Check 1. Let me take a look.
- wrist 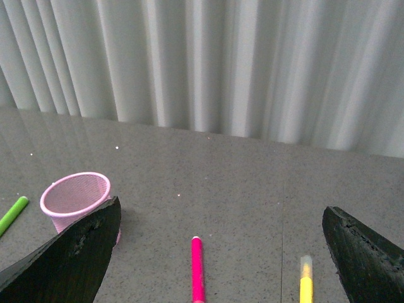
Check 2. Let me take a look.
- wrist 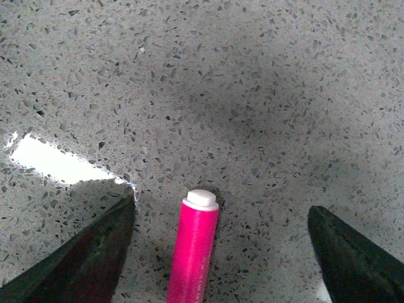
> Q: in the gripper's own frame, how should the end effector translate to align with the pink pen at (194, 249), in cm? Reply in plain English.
Needs 1.1 cm to the left and 0.9 cm down to point at the pink pen at (194, 249).
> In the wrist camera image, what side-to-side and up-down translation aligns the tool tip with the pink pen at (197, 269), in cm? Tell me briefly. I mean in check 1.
Go 1.4 cm to the left and 23.4 cm down.
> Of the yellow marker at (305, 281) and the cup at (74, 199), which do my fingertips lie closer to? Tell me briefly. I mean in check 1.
Closest is the yellow marker.
